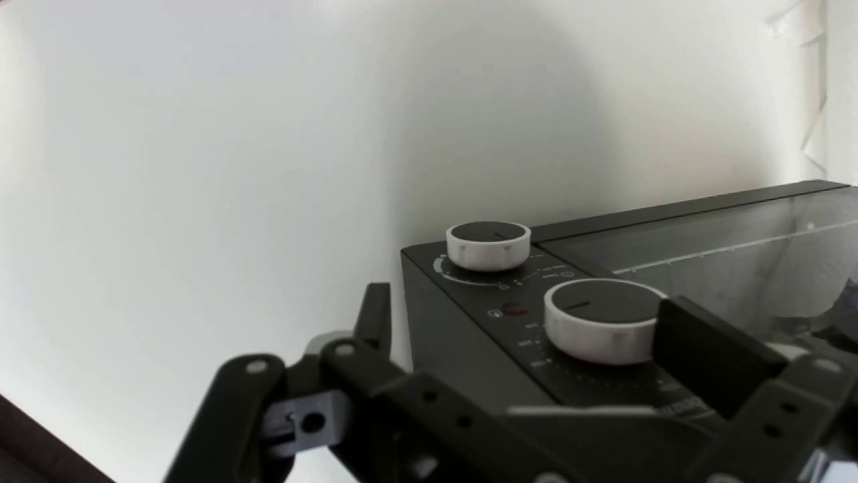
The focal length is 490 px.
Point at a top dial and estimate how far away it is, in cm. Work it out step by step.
Location: (486, 243)
Edges: (447, 246), (529, 246)
Size in pixels = 529 − 447 = 82 px
Actual size ≈ 3.9 cm
Depth = focal length × actual size ÷ size in pixels = 490 × 3.9 ÷ 82 = 23.3 cm
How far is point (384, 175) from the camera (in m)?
0.295
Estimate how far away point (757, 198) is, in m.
0.379
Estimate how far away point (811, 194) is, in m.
0.389
